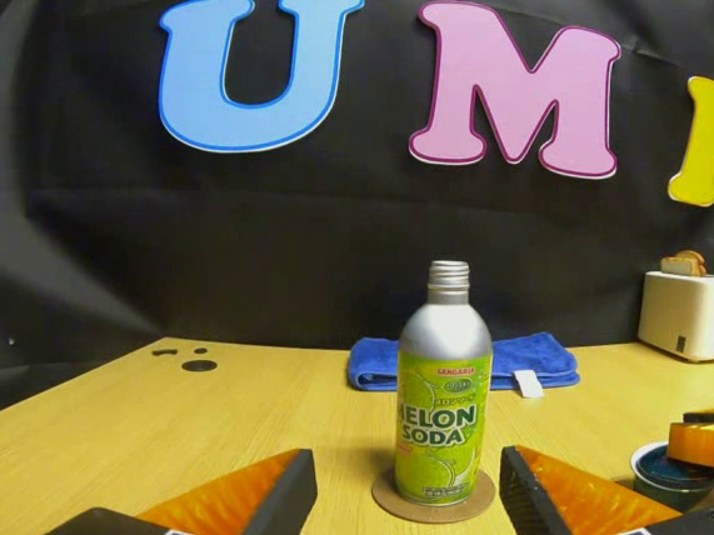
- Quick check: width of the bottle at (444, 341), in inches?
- About 2.2 in.
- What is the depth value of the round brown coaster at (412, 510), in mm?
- Roughly 229 mm from the viewpoint.
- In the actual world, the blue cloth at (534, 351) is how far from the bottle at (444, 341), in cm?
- approx 36.8 cm
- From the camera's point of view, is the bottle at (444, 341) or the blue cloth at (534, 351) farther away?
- The blue cloth, I'd say.
